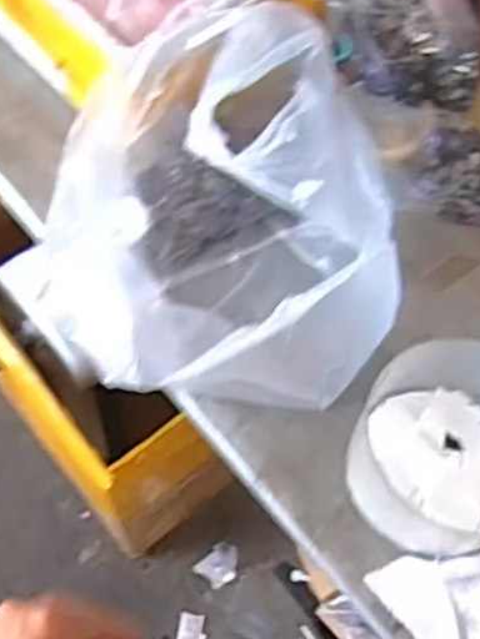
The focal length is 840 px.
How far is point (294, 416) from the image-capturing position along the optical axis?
1.832 feet

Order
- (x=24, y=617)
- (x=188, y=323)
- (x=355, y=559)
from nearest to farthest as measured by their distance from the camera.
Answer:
(x=24, y=617)
(x=355, y=559)
(x=188, y=323)

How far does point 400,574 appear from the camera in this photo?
51.2cm

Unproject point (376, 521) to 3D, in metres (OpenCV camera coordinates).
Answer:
(0.083, 0.123, 0.517)

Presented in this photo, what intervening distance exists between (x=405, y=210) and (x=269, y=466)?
0.704 ft

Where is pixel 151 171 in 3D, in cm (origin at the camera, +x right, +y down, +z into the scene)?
(-6.3, -10.6, 60.6)

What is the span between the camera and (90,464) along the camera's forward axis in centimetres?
96.9

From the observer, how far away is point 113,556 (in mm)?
1269

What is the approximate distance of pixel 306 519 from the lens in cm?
52.2

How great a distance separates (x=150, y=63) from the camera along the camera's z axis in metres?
0.549

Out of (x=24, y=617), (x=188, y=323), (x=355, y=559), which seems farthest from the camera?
(x=188, y=323)

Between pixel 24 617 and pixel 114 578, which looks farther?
pixel 114 578

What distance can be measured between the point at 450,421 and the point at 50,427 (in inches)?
23.10

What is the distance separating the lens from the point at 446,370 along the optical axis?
1.711 feet

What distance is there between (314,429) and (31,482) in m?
0.879

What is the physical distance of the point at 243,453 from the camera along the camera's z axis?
54.8 cm

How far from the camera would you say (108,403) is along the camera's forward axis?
124.3 centimetres

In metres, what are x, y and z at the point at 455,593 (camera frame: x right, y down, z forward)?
(0.128, 0.164, 0.509)

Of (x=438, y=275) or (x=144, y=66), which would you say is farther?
(x=438, y=275)

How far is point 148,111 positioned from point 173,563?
86.3 cm

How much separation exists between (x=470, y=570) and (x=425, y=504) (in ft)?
0.155

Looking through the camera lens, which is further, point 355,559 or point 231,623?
point 231,623

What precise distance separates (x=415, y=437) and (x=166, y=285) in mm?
199
